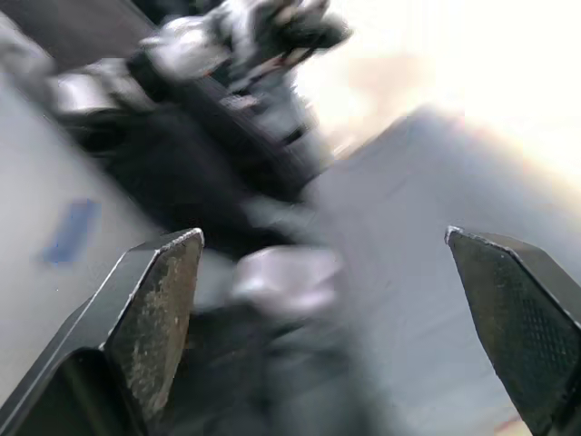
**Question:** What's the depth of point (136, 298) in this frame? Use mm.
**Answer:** 62 millimeters.

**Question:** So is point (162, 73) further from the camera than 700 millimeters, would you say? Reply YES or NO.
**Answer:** NO.

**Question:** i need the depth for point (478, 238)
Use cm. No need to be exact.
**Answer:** 8 centimeters.

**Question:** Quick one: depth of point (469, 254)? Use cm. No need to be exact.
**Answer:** 9 centimeters.

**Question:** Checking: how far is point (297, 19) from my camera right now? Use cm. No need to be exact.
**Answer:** 34 centimeters.

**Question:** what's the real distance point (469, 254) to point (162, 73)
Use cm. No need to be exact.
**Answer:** 40 centimeters.

